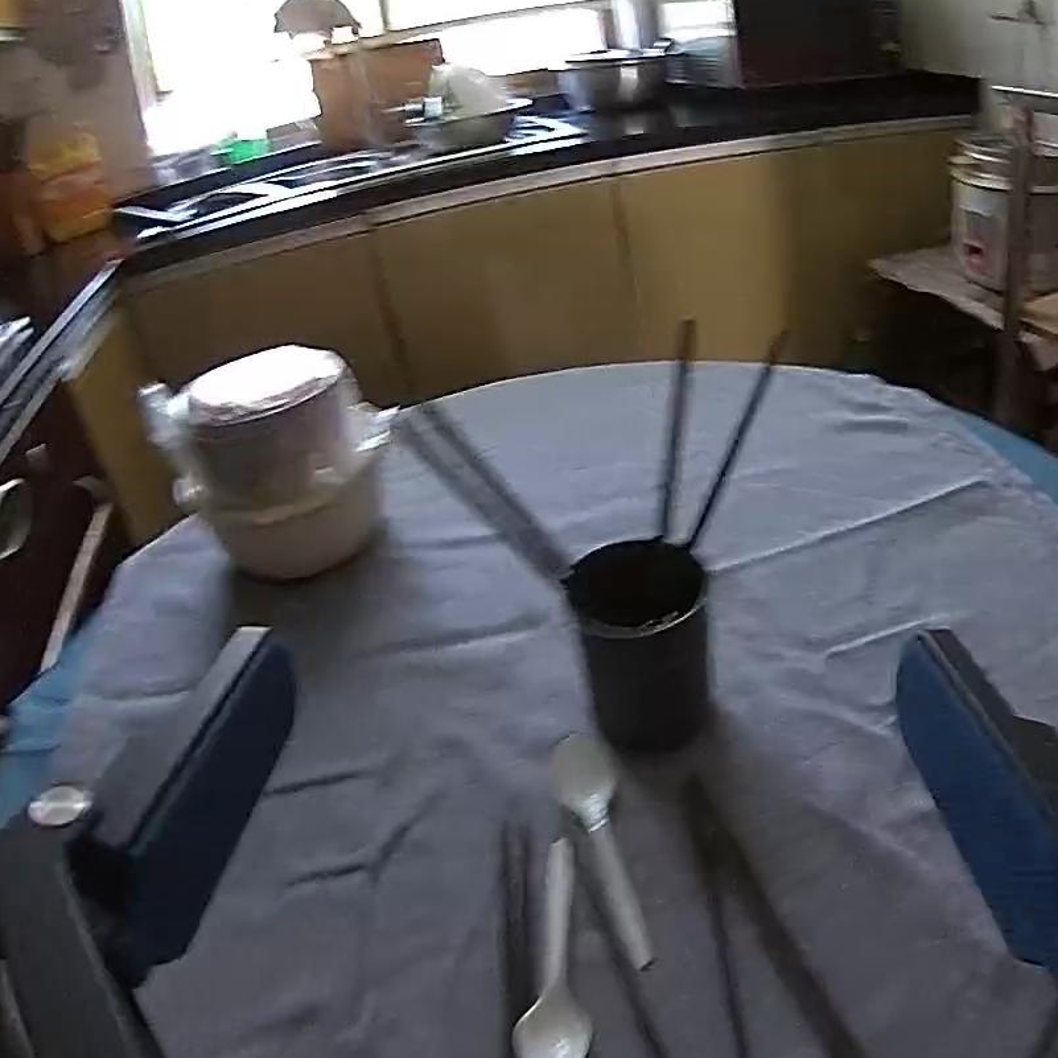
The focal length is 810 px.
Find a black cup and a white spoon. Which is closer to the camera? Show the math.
Black cup: pixel (638, 597), depth ≈ 46.1 cm
White spoon: pixel (550, 1038), depth ≈ 28.6 cm
Depths: 28.6 < 46.1
Closer: white spoon
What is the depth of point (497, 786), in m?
0.432
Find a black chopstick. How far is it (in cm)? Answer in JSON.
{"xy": [630, 986], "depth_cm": 31.4}
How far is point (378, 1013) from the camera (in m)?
0.305
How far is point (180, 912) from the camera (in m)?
0.069
